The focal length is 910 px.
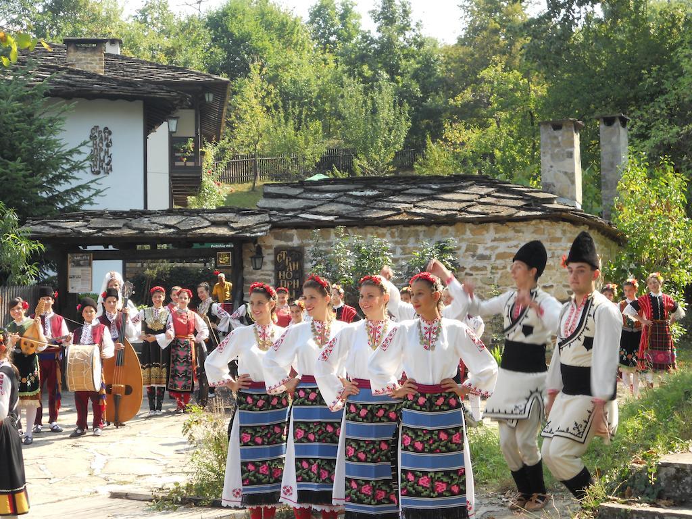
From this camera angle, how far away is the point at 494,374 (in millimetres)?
5828

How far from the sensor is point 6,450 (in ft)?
21.5

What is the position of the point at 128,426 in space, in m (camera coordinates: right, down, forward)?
(-2.79, 2.14, 11.69)

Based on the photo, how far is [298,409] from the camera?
6.50 metres

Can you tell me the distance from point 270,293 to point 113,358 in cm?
524

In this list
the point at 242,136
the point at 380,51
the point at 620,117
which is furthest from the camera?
the point at 380,51

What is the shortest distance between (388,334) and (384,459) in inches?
33.5

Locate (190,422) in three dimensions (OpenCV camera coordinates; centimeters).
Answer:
(-142, 149, 833)

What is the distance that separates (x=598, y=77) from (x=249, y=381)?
2242 cm

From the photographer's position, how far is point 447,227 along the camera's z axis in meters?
15.1

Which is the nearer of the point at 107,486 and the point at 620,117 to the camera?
the point at 107,486

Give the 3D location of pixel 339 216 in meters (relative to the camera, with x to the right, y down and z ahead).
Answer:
(-0.11, -0.72, 15.27)

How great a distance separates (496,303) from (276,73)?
150 ft

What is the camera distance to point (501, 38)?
45.6m

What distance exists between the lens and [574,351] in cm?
584

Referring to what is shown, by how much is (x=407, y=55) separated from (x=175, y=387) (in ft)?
127

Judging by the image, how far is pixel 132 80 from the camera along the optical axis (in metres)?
22.0

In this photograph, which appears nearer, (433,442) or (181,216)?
(433,442)

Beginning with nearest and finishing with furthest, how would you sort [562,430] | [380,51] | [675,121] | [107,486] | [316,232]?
[562,430] < [107,486] < [316,232] < [675,121] < [380,51]

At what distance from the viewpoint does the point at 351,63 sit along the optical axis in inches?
1925

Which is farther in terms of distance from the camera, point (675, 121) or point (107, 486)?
point (675, 121)

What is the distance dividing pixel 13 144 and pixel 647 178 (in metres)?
13.0

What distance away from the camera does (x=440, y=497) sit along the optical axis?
5.71 metres
